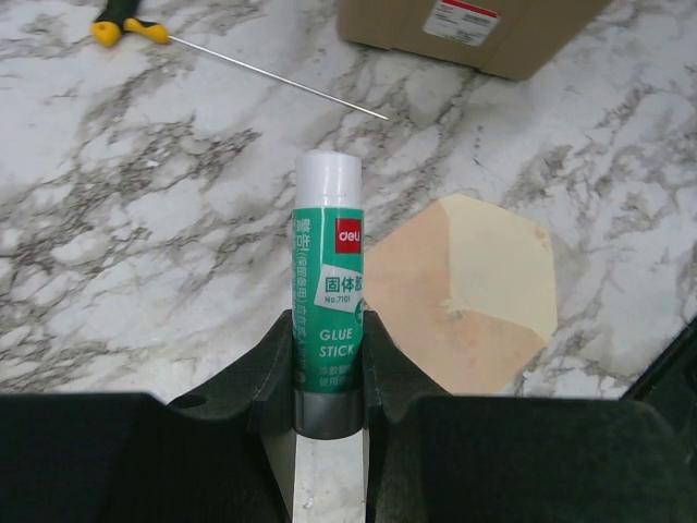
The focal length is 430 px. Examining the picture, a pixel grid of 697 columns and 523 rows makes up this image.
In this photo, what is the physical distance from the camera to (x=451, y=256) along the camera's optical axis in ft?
1.23

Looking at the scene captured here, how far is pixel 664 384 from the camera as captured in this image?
1.277 ft

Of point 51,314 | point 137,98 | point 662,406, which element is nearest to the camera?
point 51,314

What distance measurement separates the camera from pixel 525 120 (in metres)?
0.43

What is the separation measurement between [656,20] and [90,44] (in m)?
0.61

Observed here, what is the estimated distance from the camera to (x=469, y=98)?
0.42 meters

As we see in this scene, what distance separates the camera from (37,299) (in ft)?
1.00

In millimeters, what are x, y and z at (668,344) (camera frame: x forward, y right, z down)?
(406, 304, 75)

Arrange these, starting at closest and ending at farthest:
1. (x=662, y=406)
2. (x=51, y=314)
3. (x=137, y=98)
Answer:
(x=51, y=314), (x=137, y=98), (x=662, y=406)

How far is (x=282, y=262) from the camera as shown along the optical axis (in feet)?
1.14

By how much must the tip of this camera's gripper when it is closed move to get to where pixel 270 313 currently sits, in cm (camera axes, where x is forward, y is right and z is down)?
(18.6, -5.7, 1.8)

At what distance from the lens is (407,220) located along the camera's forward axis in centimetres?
37.7

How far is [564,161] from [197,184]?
0.35 metres

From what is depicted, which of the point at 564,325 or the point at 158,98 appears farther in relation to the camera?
the point at 564,325

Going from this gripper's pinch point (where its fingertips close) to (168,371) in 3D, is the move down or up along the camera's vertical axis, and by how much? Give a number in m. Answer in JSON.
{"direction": "down", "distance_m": 0.057}

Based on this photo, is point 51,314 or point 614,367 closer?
point 51,314

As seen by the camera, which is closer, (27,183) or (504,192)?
(27,183)

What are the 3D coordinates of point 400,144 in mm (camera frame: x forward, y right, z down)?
(392, 44, -112)

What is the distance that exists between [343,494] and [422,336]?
0.30 meters

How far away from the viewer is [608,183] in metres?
0.43

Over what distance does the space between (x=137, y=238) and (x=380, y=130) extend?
0.23m

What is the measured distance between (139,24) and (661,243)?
0.53 metres

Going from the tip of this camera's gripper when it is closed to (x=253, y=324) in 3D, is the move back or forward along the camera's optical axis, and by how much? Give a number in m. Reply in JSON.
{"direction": "forward", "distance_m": 0.182}

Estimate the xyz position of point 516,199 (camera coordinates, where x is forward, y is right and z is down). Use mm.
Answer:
(405, 157, -64)

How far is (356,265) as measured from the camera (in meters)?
0.11

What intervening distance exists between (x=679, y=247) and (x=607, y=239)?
0.286ft

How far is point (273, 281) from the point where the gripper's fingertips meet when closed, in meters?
0.20
